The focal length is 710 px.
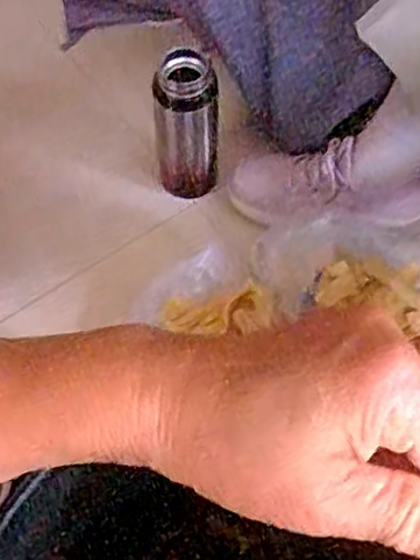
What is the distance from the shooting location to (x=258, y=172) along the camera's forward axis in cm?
87.7

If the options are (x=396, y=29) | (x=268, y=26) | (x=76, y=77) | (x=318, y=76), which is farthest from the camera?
(x=76, y=77)

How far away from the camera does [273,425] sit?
0.21m

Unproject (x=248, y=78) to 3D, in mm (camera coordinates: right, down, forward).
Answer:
(53, -282, 1008)

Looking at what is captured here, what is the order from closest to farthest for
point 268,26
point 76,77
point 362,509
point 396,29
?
point 362,509 < point 396,29 < point 268,26 < point 76,77

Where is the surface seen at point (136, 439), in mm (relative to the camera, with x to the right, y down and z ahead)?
(-24, 51, 228)

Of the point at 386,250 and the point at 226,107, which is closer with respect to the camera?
the point at 386,250

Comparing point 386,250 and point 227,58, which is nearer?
point 386,250

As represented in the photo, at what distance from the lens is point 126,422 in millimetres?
229

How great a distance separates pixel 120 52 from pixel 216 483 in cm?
89.5

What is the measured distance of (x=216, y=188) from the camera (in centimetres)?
90.9

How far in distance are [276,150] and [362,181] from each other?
0.12 meters

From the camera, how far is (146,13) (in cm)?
99.7

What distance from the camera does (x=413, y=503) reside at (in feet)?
0.71

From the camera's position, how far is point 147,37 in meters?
1.01

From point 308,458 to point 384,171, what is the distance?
2.101 ft

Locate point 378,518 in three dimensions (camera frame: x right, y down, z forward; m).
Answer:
(0.049, 0.069, 0.212)

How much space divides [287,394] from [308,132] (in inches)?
26.35

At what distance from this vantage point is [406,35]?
725 millimetres

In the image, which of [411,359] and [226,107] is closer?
[411,359]

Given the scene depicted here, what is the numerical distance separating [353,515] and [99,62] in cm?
94.3

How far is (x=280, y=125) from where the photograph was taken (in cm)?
87.3

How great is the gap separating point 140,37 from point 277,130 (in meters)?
0.28
